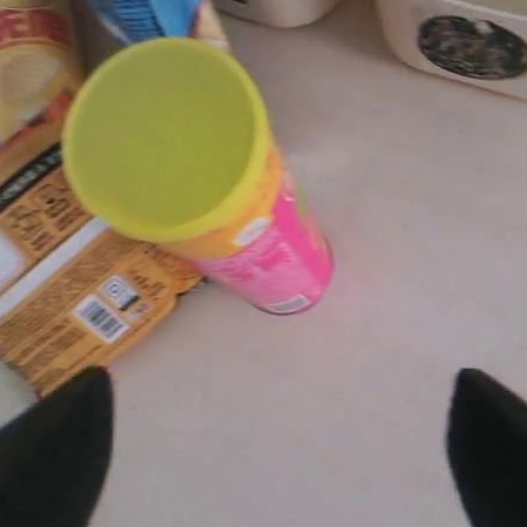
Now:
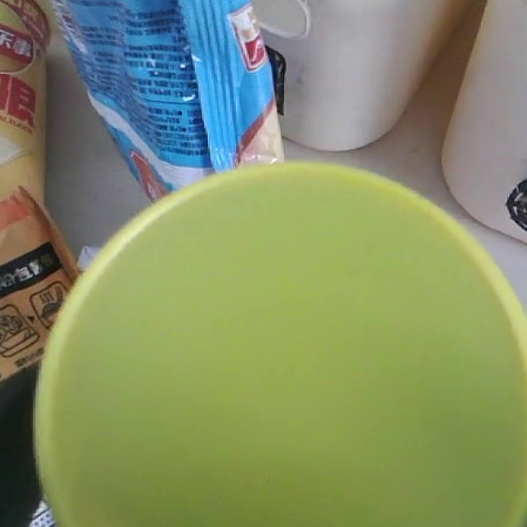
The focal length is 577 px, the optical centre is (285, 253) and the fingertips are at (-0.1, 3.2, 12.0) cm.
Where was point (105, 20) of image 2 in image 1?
out of view
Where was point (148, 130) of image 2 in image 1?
[129, 34]
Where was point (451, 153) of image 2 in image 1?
[380, 14]
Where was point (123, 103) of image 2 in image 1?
[114, 18]
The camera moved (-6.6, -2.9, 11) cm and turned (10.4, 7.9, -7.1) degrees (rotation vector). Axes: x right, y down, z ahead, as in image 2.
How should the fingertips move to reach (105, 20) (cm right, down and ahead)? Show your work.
Same point in image 1: out of view, so can't triangulate
Depth by eye: about 20.1 cm
Right of the camera = (x - centre x) * depth / focal length = (105 - 285) * 20.1 / 577 = -6.3 cm
Down from the camera = (y - centre y) * depth / focal length = (20 - 253) * 20.1 / 577 = -8.1 cm
From the fingertips = (right, down, depth) - fingertips = (-6.3, -8.1, 20.1) - (-0.1, 3.2, 12.0) = (-6.2, -11.3, 8.1) cm
Would closing now pinch that exact spot? no
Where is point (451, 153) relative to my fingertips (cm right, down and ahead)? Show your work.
Same point in image 1: (380, 14)
Lens distortion: small
Without the rotation = (380, 14) rotated by (-10.4, -7.9, 7.1) degrees = (317, 139)
Disparity in x = 317 - 451 = -134 px
Pixels from centre = 317 - 285 = 32 px
Depth = (focal length * move right - pixels from centre * move ahead) / disparity = (577 * (-6.6) - 32 * 11) / (-134) = (-3808.2 - 352) / (-134) = -4160.2 / (-134) = 31.0 cm
Right of the camera = (x - centre x) * depth / focal length = (451 - 285) * 31.0 / 577 = 8.9 cm
Down from the camera = (y - centre y) * depth / focal length = (153 - 253) * 31.0 / 577 = -5.4 cm
From the fingertips = (right, down, depth) - fingertips = (8.9, -5.4, 31.0) - (-0.1, 3.2, 12.0) = (9.0, -8.6, 19.0) cm
Would closing now pinch that exact spot? no
